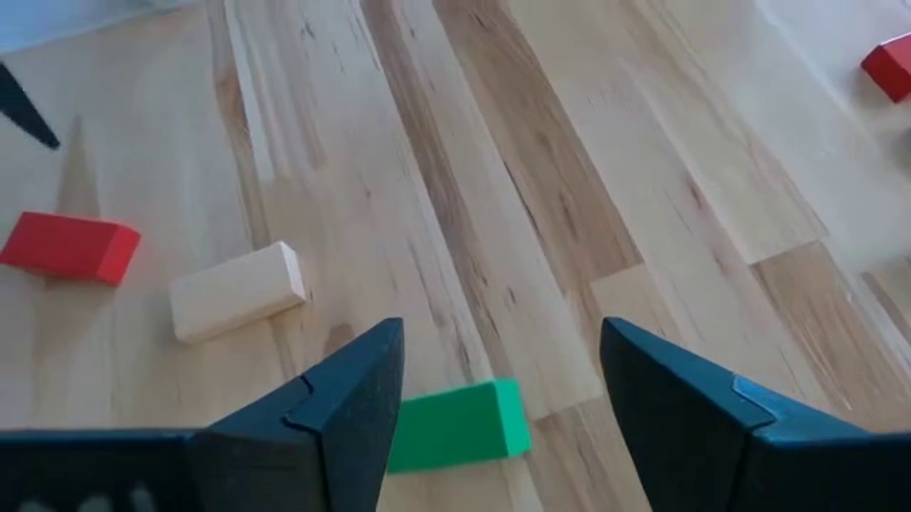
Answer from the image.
To point right at the green block at (454, 424), I need to shift 2 centimeters to the left and 8 centimeters down.
Ignoring sideways offset, the green block at (454, 424) is ahead of the fingertips along the gripper's pointing direction by 6 centimeters.
